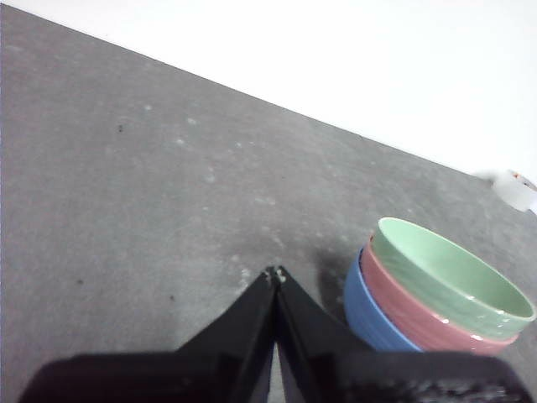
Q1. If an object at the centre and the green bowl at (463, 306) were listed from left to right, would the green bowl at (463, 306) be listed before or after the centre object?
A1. After.

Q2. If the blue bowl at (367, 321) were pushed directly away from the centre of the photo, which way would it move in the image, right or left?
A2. Right.

